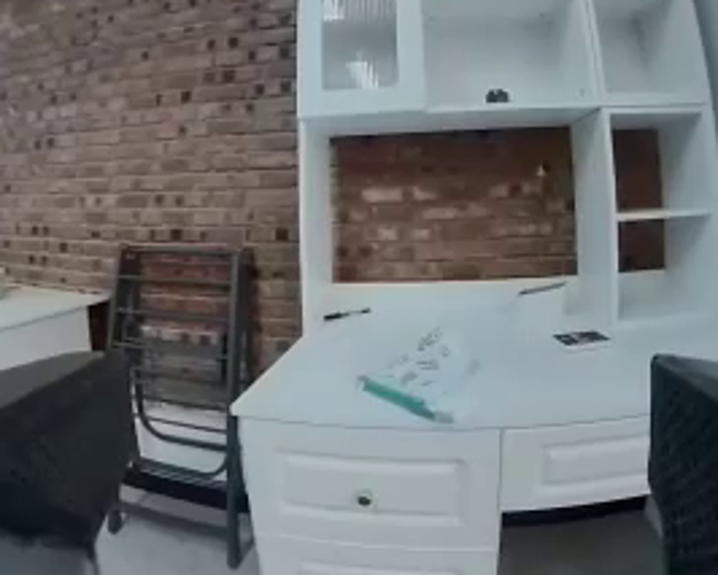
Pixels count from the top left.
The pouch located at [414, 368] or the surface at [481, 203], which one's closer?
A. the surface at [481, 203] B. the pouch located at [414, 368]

B. the pouch located at [414, 368]

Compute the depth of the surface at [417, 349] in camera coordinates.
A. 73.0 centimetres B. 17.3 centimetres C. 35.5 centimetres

A. 73.0 centimetres

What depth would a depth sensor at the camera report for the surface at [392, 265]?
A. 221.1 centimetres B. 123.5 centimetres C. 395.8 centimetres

B. 123.5 centimetres

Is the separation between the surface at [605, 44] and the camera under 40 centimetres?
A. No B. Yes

A. No

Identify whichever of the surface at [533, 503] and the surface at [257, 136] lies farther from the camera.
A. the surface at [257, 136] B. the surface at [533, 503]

A. the surface at [257, 136]

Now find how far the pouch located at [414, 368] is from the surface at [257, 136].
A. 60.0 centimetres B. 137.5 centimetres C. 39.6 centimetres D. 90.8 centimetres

D. 90.8 centimetres

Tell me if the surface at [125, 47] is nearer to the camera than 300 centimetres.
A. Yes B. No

A. Yes

